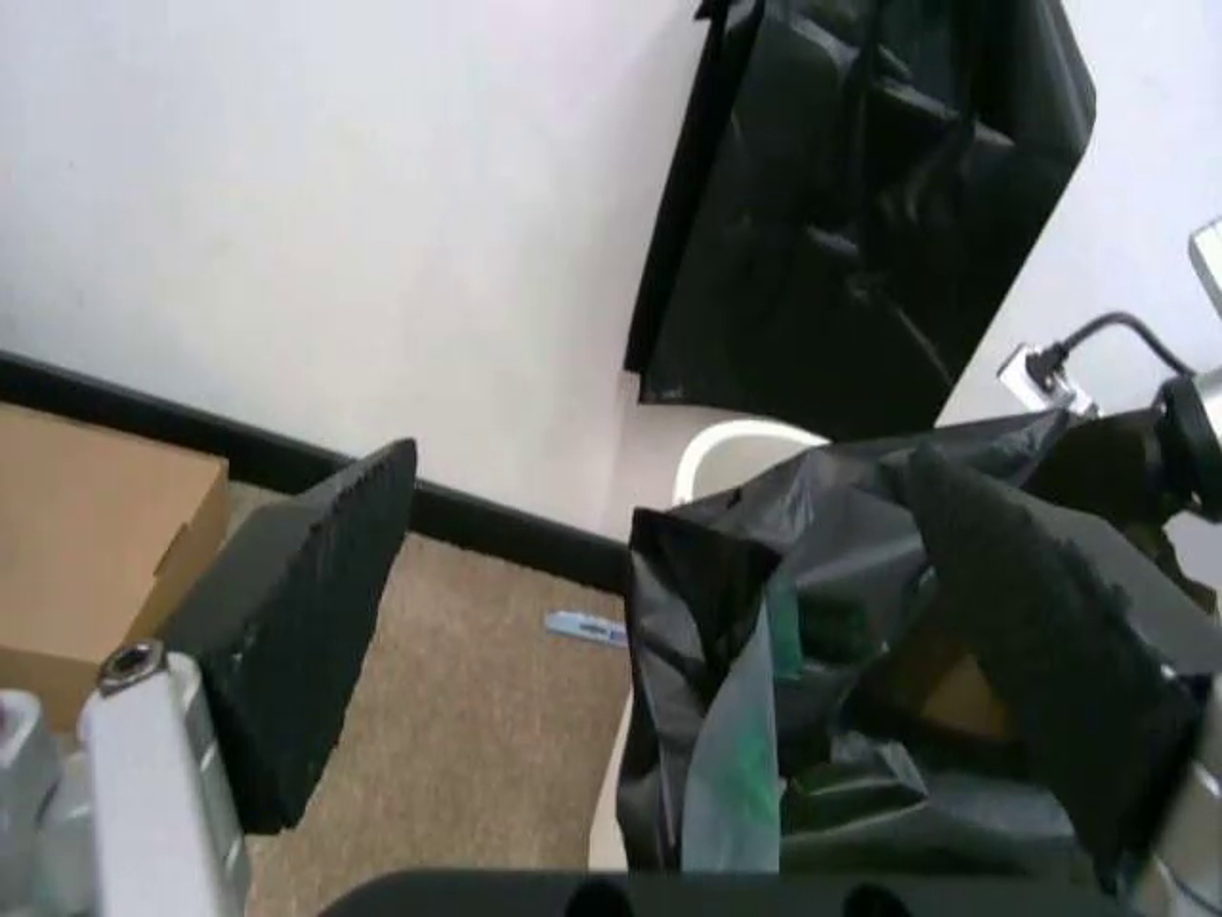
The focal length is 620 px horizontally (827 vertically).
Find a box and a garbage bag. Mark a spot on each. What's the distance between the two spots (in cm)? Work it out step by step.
Box: pixel (111, 516), depth ≈ 47.2 cm
Garbage bag: pixel (875, 157), depth ≈ 50.5 cm
Offset across the image ≈ 64.0 cm
Depth offset = 50.5 − 47.2 = 3.3 cm
Straight-line distance = √(offset across the image² + depth offset²) = √(64.0² + 3.3²) = 64.1 cm
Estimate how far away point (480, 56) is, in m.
0.506
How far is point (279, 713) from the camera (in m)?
0.078
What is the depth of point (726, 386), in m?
0.591
